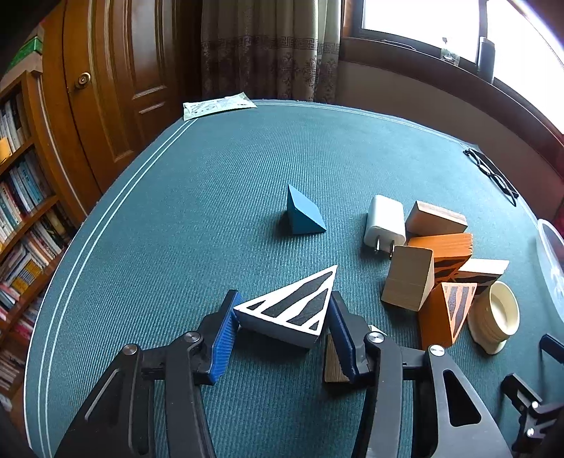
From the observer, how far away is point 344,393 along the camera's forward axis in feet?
0.303

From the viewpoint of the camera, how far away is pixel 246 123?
1.021ft

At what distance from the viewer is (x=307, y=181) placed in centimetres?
21.1

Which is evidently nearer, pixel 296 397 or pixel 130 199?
pixel 296 397

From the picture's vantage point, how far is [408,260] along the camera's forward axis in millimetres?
120

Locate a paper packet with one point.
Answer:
[219,106]

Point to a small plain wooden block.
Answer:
(333, 363)

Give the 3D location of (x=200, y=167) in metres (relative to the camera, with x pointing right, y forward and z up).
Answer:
(-0.093, 0.225, 0.082)

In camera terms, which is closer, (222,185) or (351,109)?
(222,185)

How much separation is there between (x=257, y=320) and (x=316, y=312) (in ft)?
0.089

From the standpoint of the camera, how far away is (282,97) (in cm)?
73.2

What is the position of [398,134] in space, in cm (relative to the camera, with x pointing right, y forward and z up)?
(21.8, 33.0, 19.5)

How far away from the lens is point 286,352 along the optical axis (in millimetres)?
109

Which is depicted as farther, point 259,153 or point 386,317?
point 259,153

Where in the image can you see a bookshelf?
(25, 211)

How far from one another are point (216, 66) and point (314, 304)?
3.340ft

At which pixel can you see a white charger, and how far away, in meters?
(384, 222), 0.146 meters

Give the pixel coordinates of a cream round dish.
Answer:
(497, 317)

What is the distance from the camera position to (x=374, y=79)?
0.594 m

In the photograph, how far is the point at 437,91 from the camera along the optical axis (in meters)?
0.464

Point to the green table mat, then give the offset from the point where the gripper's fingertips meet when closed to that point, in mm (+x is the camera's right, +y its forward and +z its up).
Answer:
(212, 211), offset (-60, 48, 58)

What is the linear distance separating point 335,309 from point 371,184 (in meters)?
0.164
